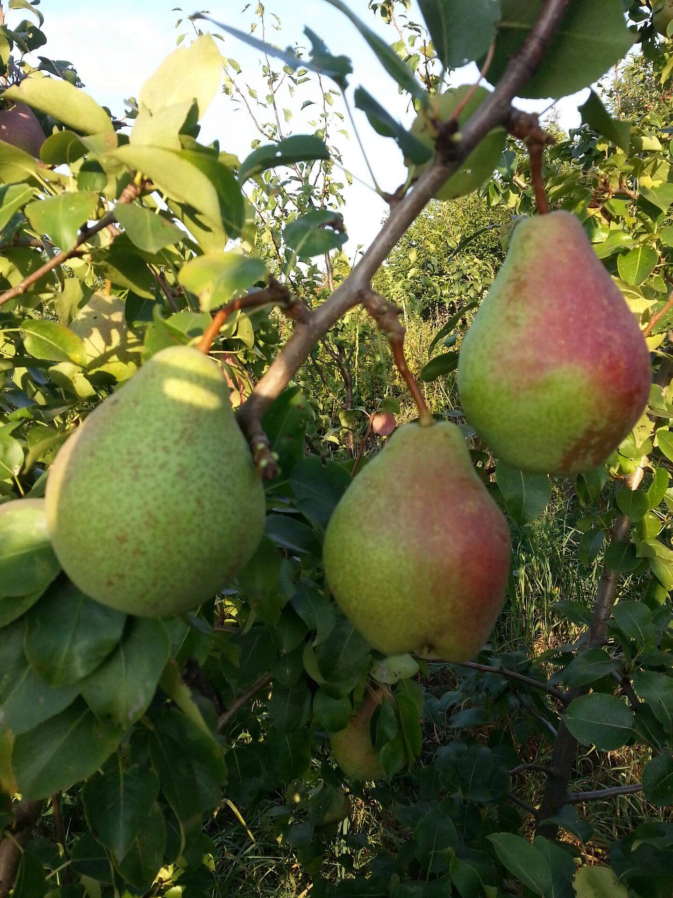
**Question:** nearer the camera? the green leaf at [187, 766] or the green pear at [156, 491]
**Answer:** The green pear

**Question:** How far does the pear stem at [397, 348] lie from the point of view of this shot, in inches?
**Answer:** 13.9 in

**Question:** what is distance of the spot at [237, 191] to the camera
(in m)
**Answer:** 0.357 m

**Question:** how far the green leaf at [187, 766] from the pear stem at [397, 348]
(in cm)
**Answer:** 17.6 cm

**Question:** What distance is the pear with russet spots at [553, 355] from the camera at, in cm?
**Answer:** 34.8 cm

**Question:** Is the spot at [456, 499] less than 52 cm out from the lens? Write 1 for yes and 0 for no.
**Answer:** 1

